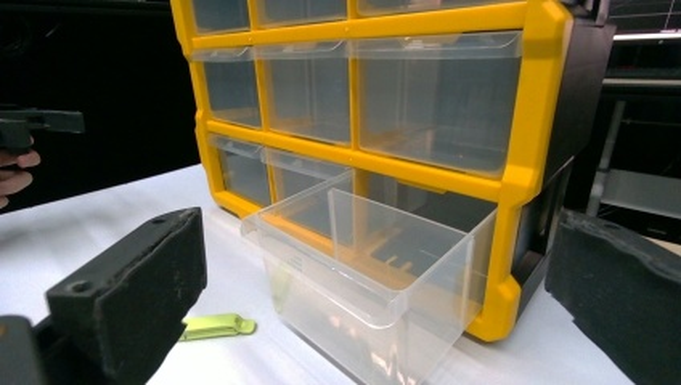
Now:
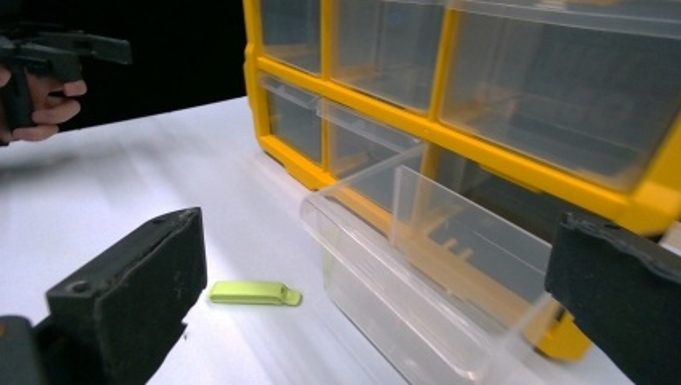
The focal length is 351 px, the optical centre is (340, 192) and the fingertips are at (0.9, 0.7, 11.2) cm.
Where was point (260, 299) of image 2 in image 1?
[217, 331]
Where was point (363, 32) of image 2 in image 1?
[295, 88]
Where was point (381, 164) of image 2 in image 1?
[314, 188]
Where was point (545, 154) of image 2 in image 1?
[444, 162]
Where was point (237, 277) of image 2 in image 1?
[196, 315]
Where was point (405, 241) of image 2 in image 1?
[349, 262]
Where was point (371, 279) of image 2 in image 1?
[311, 278]
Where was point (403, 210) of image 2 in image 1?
[343, 232]
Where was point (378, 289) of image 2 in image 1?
[318, 286]
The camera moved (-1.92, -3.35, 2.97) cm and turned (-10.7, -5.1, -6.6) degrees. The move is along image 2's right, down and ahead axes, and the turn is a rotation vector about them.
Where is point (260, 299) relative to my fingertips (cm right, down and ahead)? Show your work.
In image 1: (217, 331)
Lens distortion: small
Without the rotation = (217, 331) rotated by (10.7, 5.1, 6.6) degrees = (246, 245)
Shift in y = 245 − 299 = -54 px
Pixels from centre = 245 − 192 = 53 px
Depth = (focal length × move down − pixels from centre × move ahead) ÷ shift = (351 × (-3.35) − 53 × 2.97) ÷ (-54) = (-1175.85 − 157.41) ÷ (-54) = -1333.26 ÷ (-54) = 24.7 cm
Right of the camera = (x − centre x) × depth ÷ focal length = (260 − 340) × 24.7 ÷ 351 = -5.6 cm
Down from the camera = (y − centre y) × depth ÷ focal length = (299 − 192) × 24.7 ÷ 351 = 7.5 cm
Offset = (right, down, depth) − fingertips = (-5.6, 7.5, 24.7) − (0.9, 0.7, 11.2) = (-6.5, 6.8, 13.5) cm
Between the fingers? no
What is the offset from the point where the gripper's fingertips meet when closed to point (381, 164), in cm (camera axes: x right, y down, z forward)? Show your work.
In image 1: (314, 188)
Lens distortion: small
Without the rotation = (314, 188) rotated by (10.7, 5.1, 6.6) degrees = (350, 120)
Shift in y = 120 − 164 = -44 px
Pixels from centre = 120 − 192 = -72 px
Depth = (focal length × move down − pixels from centre × move ahead) ÷ shift = (351 × (-3.35) − (-72) × 2.97) ÷ (-44) = (-1175.85 − (-213.84)) ÷ (-44) = -962.01 ÷ (-44) = 21.9 cm
Right of the camera = (x − centre x) × depth ÷ focal length = (381 − 340) × 21.9 ÷ 351 = 2.6 cm
Down from the camera = (y − centre y) × depth ÷ focal length = (164 − 192) × 21.9 ÷ 351 = -1.7 cm
Offset = (right, down, depth) − fingertips = (2.6, -1.7, 21.9) − (0.9, 0.7, 11.2) = (1.7, -2.4, 10.7) cm
Between the fingers? no
